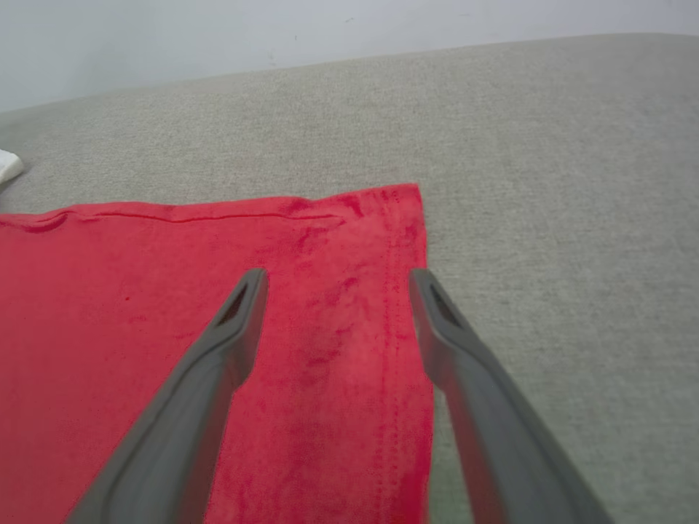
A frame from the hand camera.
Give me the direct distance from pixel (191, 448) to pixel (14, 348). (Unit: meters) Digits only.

0.161

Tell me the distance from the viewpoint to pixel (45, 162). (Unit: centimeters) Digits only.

25.7

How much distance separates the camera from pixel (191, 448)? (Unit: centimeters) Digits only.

6.0

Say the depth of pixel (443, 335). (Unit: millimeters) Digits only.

84

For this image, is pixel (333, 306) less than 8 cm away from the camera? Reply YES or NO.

NO

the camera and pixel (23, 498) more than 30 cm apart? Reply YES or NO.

NO

